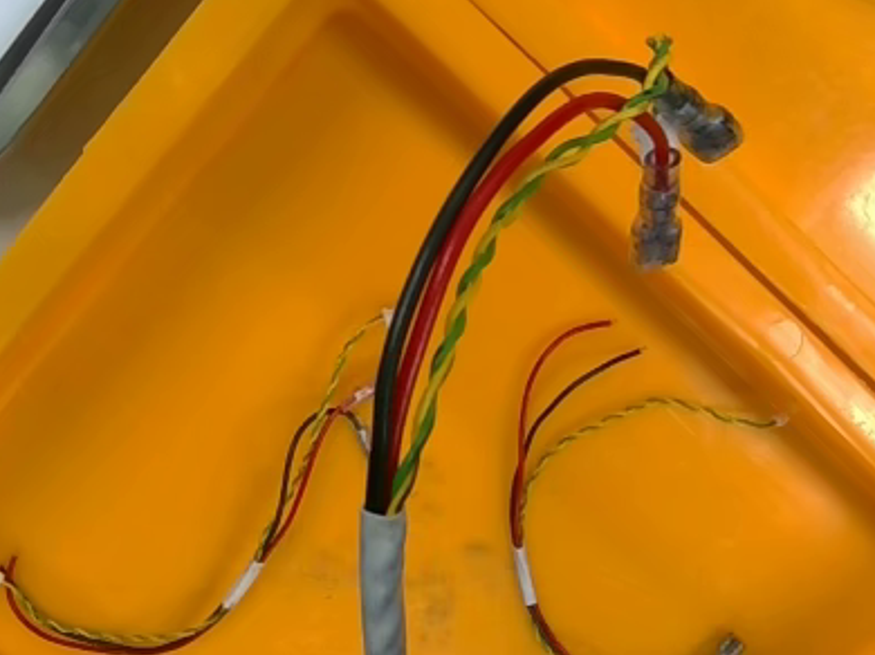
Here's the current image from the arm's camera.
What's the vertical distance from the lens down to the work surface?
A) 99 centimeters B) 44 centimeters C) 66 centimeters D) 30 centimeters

D)

